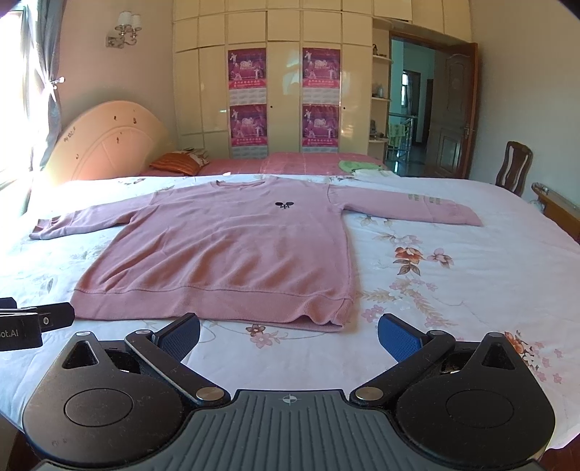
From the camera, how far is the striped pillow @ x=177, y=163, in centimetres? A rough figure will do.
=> 184 centimetres.
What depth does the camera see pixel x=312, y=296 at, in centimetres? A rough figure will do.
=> 34 centimetres.
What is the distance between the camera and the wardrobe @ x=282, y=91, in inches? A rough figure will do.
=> 91 inches.
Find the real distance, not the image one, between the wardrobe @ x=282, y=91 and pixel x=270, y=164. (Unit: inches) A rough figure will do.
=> 40 inches.
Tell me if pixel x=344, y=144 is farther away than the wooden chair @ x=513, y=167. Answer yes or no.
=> Yes.
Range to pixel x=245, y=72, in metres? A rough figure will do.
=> 2.19 metres.
